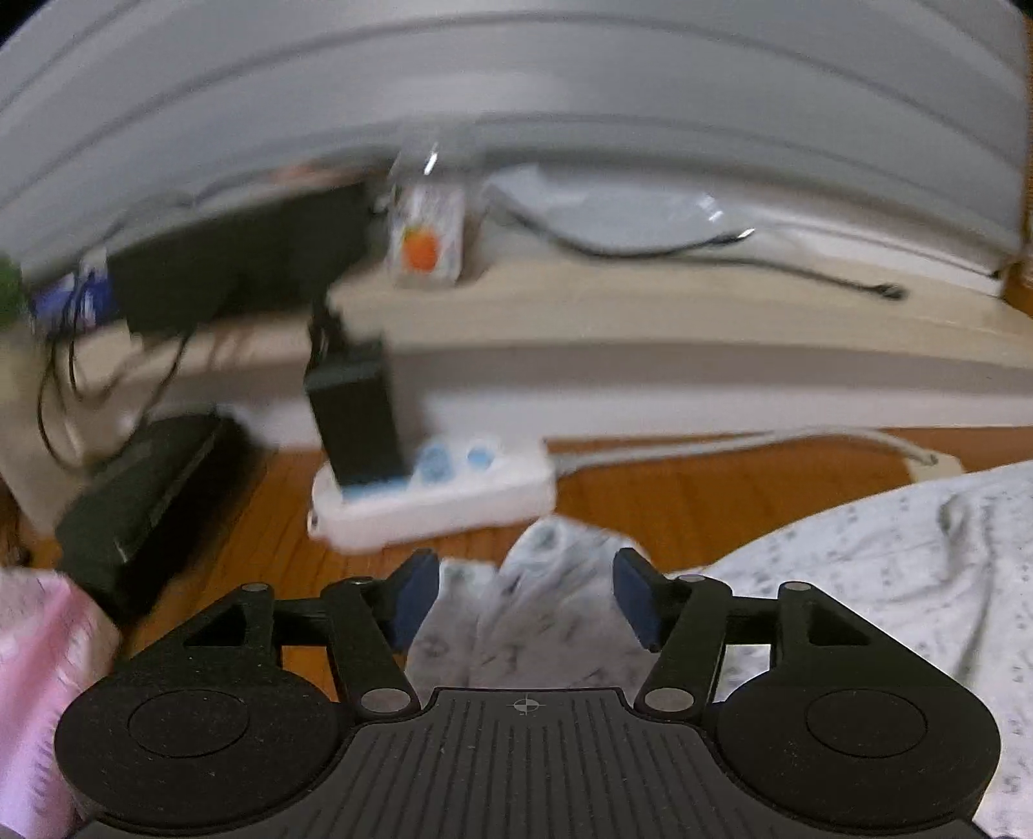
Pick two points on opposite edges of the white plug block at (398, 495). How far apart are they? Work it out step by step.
True size ≈ 13.0 cm
Endpoints: (309, 513), (553, 465)
Size in the image = √((553 − 309)² + (513 − 465)²) = 249 px
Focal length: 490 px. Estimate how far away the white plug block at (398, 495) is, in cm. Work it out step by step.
Distance = focal length × true size / size in the image = 490 × 13.0 / 249 = 25.6 cm
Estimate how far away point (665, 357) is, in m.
0.292
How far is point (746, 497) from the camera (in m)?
0.269
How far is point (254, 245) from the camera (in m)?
0.188
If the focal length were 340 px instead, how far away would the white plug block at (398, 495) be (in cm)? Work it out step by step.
Distance = focal length × true size / size in the image = 340 × 13.0 / 249 = 17.8 cm
